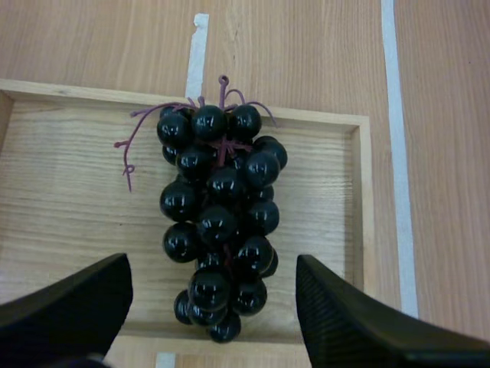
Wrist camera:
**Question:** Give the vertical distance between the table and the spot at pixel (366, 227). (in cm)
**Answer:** It's 2cm up.

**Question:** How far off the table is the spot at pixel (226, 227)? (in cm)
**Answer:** Its height is 7cm.

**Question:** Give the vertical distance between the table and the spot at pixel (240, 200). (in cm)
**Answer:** Its height is 6cm.

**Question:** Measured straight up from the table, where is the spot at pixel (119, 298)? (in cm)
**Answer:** Its height is 9cm.

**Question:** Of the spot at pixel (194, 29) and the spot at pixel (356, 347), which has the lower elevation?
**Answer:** The spot at pixel (194, 29) is lower.

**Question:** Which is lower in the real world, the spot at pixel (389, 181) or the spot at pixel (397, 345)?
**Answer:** It's the spot at pixel (389, 181).

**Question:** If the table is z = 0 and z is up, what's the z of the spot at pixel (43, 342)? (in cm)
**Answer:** Its height is 13cm.

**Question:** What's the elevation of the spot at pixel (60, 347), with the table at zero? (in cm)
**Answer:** Its height is 13cm.

